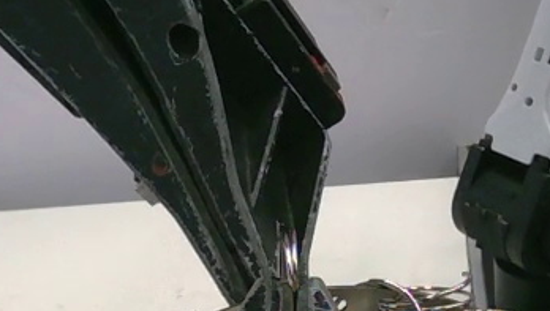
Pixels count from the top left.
* **distance from camera to the spot at pixel (155, 158):** 184 millimeters.
* **distance from camera to the spot at pixel (346, 232):** 646 millimeters.
* **distance from camera to the spot at pixel (291, 261):** 183 millimeters.
* **distance from camera to the spot at pixel (468, 19):** 702 millimeters.
* **distance from camera to the spot at pixel (422, 19):** 710 millimeters.
* **distance from camera to the spot at pixel (340, 161):** 794 millimeters.
